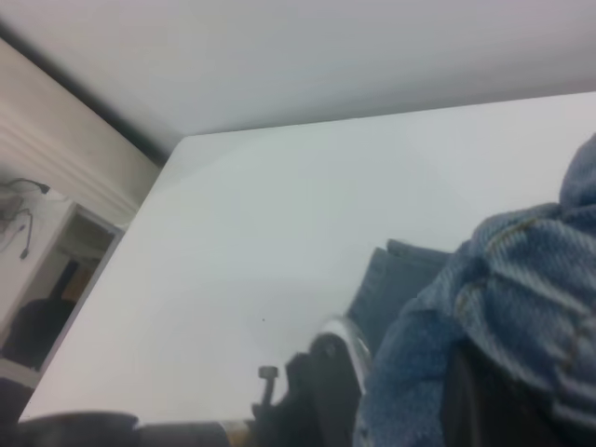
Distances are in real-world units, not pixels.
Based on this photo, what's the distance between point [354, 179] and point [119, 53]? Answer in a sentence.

Going straight from point [354, 179] to point [119, 53] covers 44.3 centimetres.

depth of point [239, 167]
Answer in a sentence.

Relative to the camera, point [239, 167] sits at a depth of 80.7 centimetres.

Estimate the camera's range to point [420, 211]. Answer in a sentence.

Looking through the camera, point [420, 211] is about 52.4 centimetres away.

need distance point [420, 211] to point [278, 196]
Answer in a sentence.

The distance from point [420, 211] to point [278, 196] is 22.2 centimetres.

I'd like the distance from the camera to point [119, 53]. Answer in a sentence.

The scene depth at point [119, 53] is 84.2 centimetres.

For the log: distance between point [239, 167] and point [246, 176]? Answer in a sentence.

Point [239, 167] and point [246, 176] sit about 3.3 centimetres from each other.

